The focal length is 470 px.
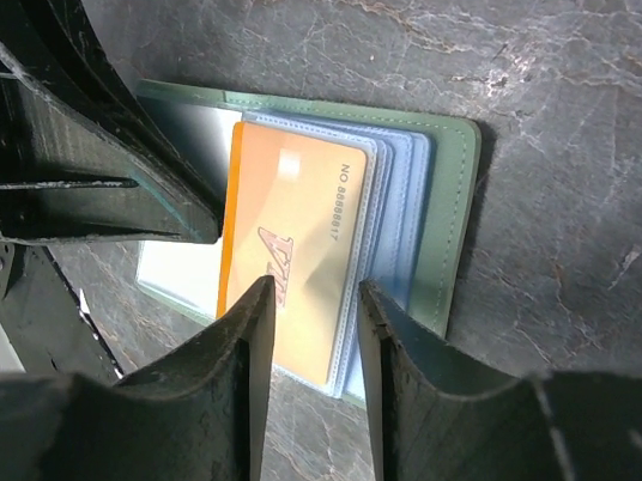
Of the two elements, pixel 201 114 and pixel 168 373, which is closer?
pixel 168 373

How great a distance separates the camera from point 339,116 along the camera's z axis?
0.157 meters

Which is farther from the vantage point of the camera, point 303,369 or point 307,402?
point 307,402

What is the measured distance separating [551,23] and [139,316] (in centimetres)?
23.4

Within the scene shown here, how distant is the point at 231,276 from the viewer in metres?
0.175

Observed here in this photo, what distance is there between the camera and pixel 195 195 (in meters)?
0.180

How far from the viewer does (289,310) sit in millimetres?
168

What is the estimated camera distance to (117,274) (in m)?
0.265

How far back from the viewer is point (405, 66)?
0.141 metres

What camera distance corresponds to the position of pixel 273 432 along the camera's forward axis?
209 mm

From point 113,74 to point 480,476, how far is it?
0.623 ft

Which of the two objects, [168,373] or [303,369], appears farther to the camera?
[303,369]

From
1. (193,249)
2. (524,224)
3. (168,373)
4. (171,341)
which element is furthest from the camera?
(171,341)

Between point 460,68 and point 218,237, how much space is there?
0.109 meters

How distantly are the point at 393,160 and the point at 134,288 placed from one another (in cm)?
17.7

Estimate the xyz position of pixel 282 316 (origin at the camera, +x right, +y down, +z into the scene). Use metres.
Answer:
(-0.014, 0.027, 0.170)

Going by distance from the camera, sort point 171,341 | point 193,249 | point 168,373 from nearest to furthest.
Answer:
point 168,373
point 193,249
point 171,341

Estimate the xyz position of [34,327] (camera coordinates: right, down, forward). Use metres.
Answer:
(-0.210, 0.063, 0.341)

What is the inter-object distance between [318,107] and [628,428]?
0.473 ft

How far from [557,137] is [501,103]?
0.68 inches

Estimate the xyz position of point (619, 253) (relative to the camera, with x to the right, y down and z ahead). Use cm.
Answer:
(7.5, 0.3, 11.7)

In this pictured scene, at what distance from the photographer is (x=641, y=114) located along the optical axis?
10.9 centimetres

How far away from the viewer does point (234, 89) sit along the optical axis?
185mm
